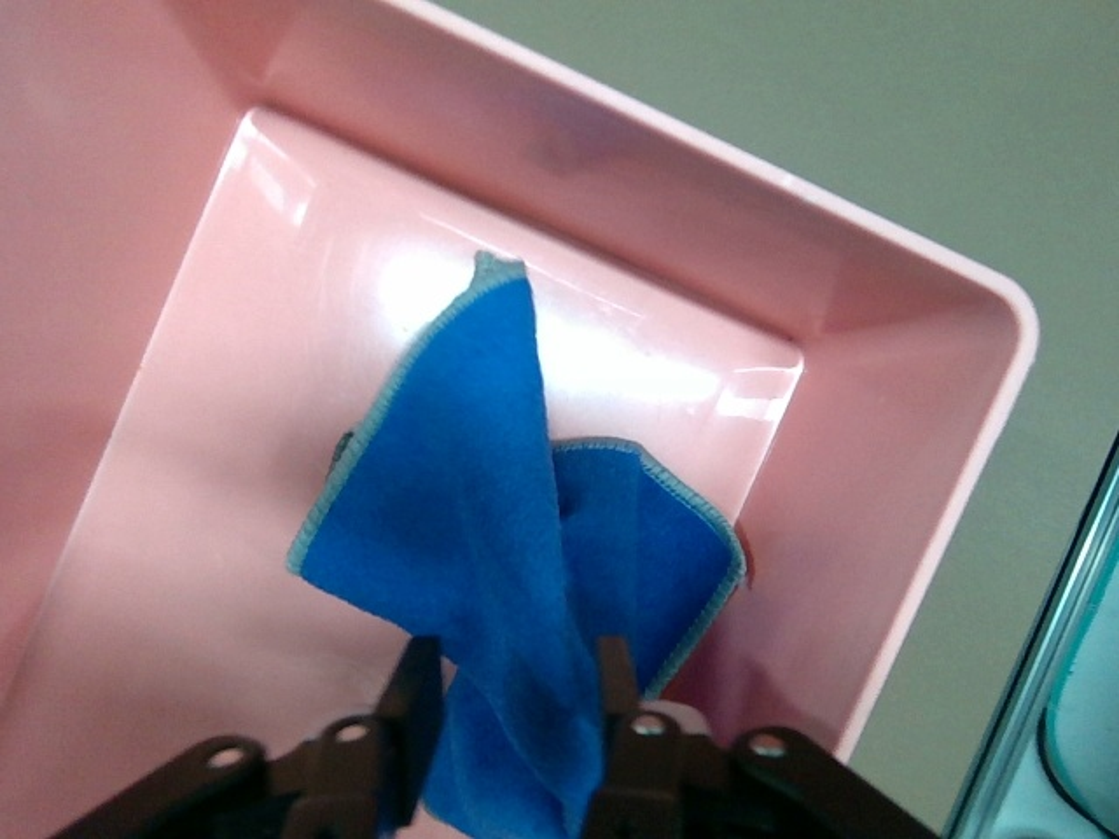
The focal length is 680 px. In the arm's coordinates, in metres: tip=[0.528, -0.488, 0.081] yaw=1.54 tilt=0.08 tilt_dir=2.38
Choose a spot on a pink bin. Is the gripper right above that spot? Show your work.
Pink bin: at (910, 282)
Spot straight below the gripper: (519, 653)
Error right in the picture ≈ 0.096 m
Error up in the picture ≈ 0.093 m
Picture right, in the arm's axes = (cos(yaw), sin(yaw)) = (cos(1.54), sin(1.54)) = (0.031, 1.000)
Picture up, in the arm's axes = (-sin(yaw), cos(yaw)) = (-1.000, 0.031)
Move = error right × picture right + error up × picture up = 0.096 × (0.031, 1.000) + 0.093 × (-1.000, 0.031) = (-0.090, 0.099) m
Target = tip + move = (0.528, -0.488) + (-0.090, 0.099) = (0.438, -0.389) m
Length of the move = √((-0.090)² + 0.099²) = 0.134 m
Lined up (within 0.02 m)? 0.134 ≥ 0.02, so no
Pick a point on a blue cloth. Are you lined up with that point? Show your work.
Blue cloth: at (471, 471)
Spot straight below the gripper: (519, 653)
Error right in the picture ≈ -0.012 m
Error up in the picture ≈ 0.045 m
Picture right, in the arm's axes = (cos(yaw), sin(yaw)) = (cos(1.54), sin(1.54)) = (0.031, 1.000)
Picture up, in the arm's axes = (-sin(yaw), cos(yaw)) = (-1.000, 0.031)
Move = error right × picture right + error up × picture up = -0.012 × (0.031, 1.000) + 0.045 × (-1.000, 0.031) = (-0.045, -0.011) m
Target = tip + move = (0.528, -0.488) + (-0.045, -0.011) = (0.483, -0.499) m
Length of the move = √((-0.045)² + (-0.011)²) = 0.046 m
Lined up (within 0.02 m)? 0.046 ≥ 0.02, so no
